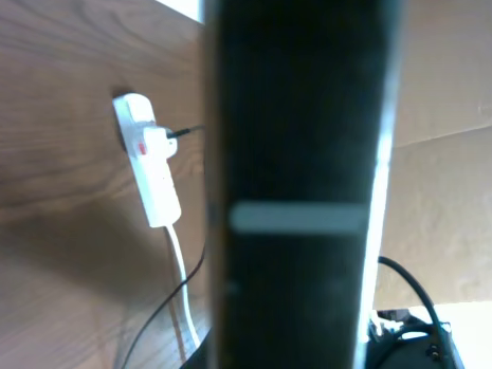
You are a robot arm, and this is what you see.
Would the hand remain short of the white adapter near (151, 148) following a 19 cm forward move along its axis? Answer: Yes.
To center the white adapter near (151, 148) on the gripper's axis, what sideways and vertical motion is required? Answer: Move 18 cm to the left and 11 cm down.
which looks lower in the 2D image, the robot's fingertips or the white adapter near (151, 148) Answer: The robot's fingertips are lower in the 2D image.
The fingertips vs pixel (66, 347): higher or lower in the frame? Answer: The fingertips are higher in the frame.
